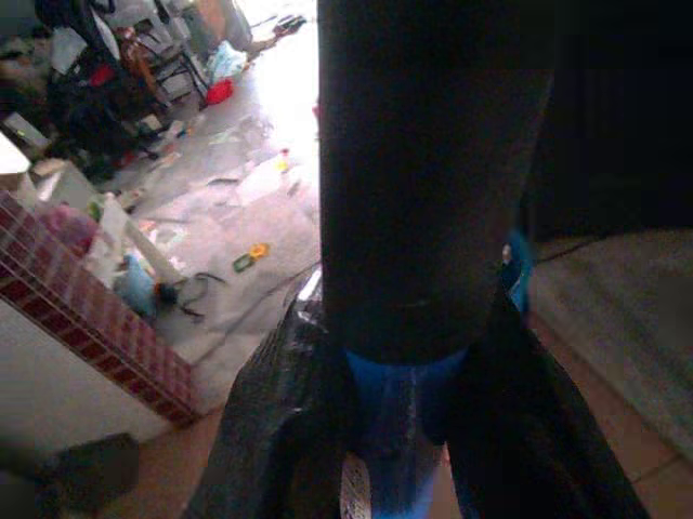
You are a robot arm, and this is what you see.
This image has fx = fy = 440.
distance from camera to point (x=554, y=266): 42.2 inches
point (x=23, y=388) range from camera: 36.7 inches
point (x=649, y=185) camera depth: 37.9 inches
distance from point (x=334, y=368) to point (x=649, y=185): 44.2 inches
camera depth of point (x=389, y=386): 2.6 inches
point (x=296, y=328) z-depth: 2.7 inches
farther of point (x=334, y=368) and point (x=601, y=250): Point (x=601, y=250)
